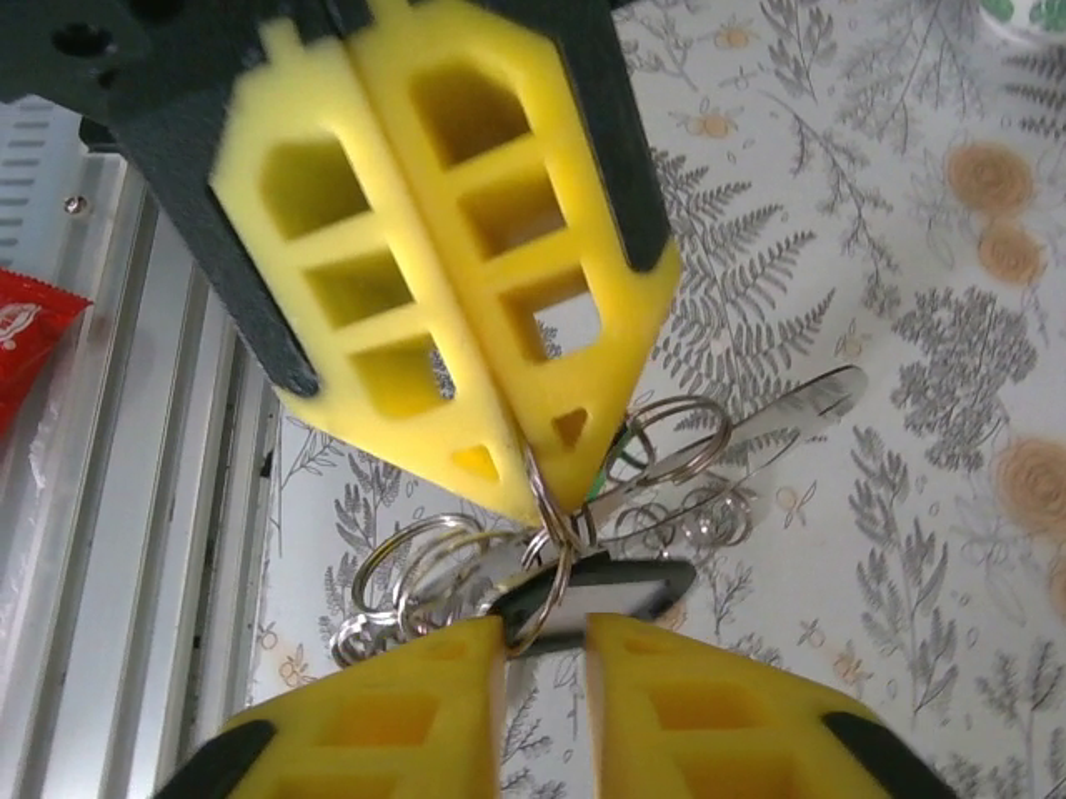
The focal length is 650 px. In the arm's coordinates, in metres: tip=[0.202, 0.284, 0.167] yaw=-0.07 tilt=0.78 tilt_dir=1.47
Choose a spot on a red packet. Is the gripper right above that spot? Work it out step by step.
Red packet: pixel (39, 308)
Going straight down, the gripper lands at: (543, 644)
Gap right in the image ~ -0.198 m
Gap up in the image ~ 0.126 m
Image right, in the arm's axes = (cos(yaw), sin(yaw)) = (cos(-0.07), sin(-0.07)) = (0.998, -0.070)
Image up, in the arm's axes = (-sin(yaw), cos(yaw)) = (0.070, 0.998)
Move = gap right * image right + gap up * image up = -0.198 * (0.998, -0.070) + 0.126 * (0.070, 0.998) = (-0.189, 0.140) m
Goal = tip + move = (0.202, 0.284) + (-0.189, 0.140) = (0.013, 0.424) m
Distance to move = sqrt((-0.189)**2 + 0.140**2) = 0.235 m
Lined up (within 0.02 m)? 0.235 >= 0.02, so no
